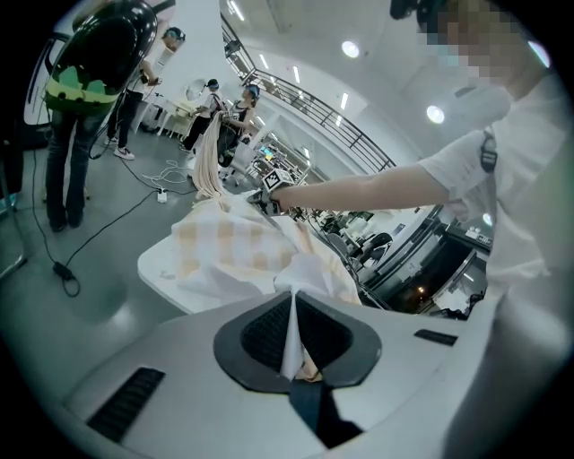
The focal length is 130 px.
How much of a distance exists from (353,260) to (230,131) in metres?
4.17

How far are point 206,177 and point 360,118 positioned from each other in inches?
197.52

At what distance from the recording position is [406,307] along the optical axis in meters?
2.11

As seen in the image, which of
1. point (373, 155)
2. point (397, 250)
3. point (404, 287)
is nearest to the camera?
point (404, 287)

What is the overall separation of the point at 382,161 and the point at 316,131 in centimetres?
240.9

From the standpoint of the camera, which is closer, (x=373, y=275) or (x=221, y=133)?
(x=221, y=133)

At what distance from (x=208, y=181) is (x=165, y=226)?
1.03 meters

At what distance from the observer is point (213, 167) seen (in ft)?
5.44

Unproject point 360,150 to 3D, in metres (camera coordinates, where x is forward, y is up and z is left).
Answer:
(3.797, 2.506, -2.315)

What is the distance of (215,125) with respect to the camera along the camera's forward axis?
144.4 cm

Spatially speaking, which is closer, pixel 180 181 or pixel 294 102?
pixel 180 181

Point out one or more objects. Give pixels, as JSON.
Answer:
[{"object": "white table", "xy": [160, 266]}]

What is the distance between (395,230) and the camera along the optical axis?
3406mm

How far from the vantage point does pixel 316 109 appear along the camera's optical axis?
144.08 inches

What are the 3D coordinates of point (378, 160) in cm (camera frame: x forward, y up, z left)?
(375.7, 221.0, -294.1)

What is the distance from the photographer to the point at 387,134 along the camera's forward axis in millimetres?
3482

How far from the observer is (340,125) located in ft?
12.25

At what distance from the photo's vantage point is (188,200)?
1361 millimetres
